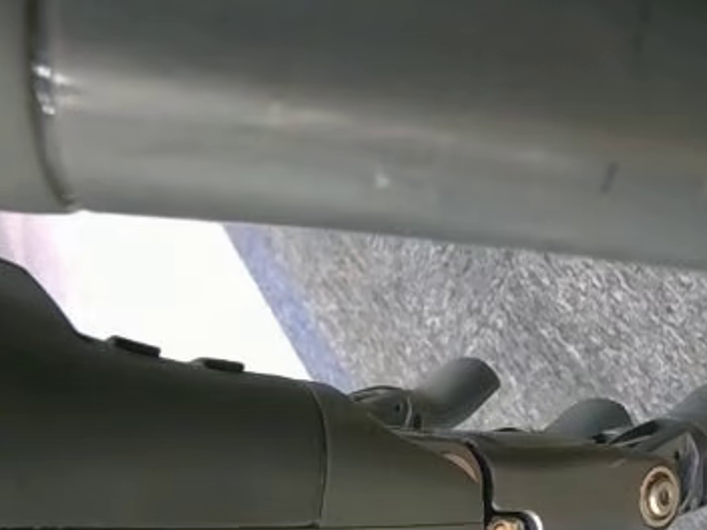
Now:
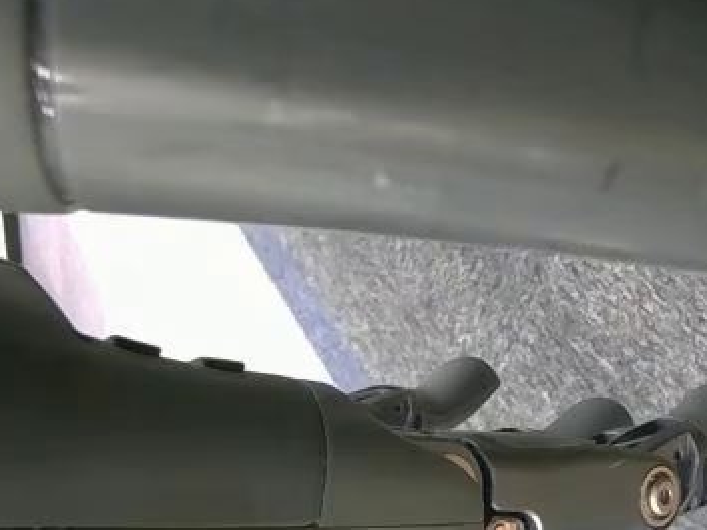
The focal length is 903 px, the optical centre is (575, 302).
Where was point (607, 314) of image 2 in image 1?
[576, 301]
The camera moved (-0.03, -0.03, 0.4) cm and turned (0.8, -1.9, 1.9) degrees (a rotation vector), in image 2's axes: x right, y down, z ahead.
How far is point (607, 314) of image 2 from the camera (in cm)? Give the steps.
Same point in image 1: (576, 301)
Lens distortion: small
With the camera's turn undone = (576, 301) rotated by (-0.8, 1.9, -1.9) degrees = (606, 313)
Disparity in x = 606 - 607 = -1 px, too small to triangulate
Estimated depth: about 66.9 cm
